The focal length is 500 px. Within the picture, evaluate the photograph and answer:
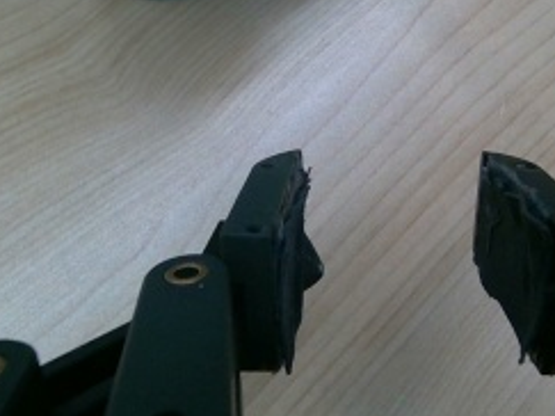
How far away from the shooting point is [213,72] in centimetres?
16.5

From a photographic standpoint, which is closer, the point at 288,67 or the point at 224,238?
the point at 224,238

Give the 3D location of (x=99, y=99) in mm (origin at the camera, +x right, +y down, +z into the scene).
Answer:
(-55, -34, 161)

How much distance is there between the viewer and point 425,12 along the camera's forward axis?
174mm

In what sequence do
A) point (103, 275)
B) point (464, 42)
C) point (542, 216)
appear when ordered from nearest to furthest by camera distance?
1. point (542, 216)
2. point (103, 275)
3. point (464, 42)

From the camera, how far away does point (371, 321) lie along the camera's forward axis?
152mm

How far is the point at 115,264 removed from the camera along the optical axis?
15.2 centimetres

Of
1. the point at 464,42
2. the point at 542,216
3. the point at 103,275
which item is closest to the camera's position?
the point at 542,216

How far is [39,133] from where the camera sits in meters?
0.158

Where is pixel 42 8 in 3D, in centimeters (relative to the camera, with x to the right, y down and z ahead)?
(-7.4, -6.4, 16.6)

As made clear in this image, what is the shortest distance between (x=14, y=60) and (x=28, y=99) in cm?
1.4

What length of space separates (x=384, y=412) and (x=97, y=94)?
13.1cm

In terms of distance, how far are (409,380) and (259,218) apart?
0.095 metres

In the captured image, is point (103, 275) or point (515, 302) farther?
point (103, 275)

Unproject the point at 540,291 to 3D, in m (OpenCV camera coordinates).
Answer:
(0.041, 0.013, 0.074)

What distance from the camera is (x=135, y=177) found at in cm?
15.7

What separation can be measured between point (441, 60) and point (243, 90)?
72mm

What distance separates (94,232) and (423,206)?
0.102 meters

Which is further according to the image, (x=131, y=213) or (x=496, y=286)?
(x=131, y=213)

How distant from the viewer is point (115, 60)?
164mm

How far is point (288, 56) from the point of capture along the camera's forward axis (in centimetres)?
16.7

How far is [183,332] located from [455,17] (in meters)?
0.159

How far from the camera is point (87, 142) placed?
0.520 ft
